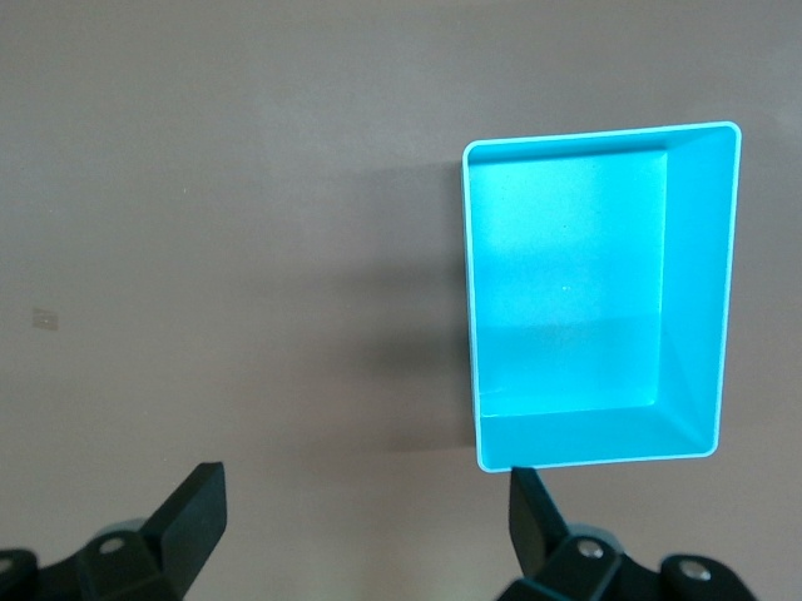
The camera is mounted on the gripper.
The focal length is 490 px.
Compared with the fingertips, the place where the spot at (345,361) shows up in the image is higher.
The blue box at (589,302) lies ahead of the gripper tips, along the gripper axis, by 387 mm.
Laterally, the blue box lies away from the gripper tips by 225 mm to the right.
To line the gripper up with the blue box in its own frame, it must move 15 mm up.
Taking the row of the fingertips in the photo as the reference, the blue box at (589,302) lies above it.
